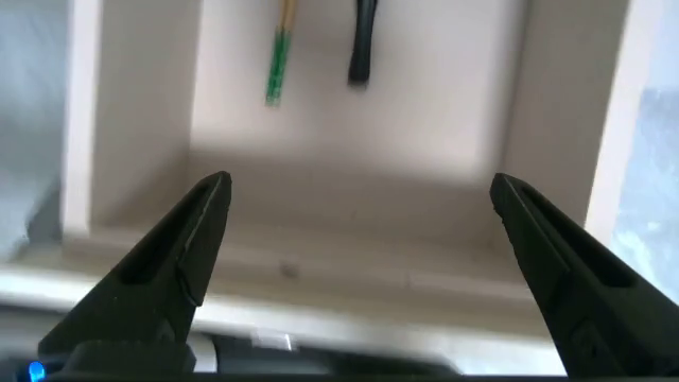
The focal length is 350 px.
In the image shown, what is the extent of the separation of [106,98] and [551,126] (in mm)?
337

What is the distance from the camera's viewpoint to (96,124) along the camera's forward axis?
233 millimetres

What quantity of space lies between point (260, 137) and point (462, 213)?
0.233 m

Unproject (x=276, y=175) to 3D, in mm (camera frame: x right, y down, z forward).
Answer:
(-66, -18, 373)

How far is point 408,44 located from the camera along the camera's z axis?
0.352 meters

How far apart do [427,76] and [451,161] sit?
3.66 inches

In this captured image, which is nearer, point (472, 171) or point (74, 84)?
point (74, 84)

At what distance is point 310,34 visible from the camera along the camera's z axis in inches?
13.86

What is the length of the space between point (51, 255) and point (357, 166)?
263 mm

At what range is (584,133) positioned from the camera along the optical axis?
23.7 cm

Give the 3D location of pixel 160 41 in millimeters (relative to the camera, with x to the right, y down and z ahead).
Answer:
(-149, -127, 290)

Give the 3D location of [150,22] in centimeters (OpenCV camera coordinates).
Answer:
(-14.8, -13.4, 27.1)

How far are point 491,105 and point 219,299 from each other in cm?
32.0

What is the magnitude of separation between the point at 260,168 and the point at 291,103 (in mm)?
76

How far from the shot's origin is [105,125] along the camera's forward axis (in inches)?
9.53

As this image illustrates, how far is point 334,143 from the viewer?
36.9 centimetres

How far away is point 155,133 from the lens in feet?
0.996

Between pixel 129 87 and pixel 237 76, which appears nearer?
pixel 129 87

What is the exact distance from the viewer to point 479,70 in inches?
13.96

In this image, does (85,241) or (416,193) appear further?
(416,193)

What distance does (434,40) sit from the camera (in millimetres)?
350
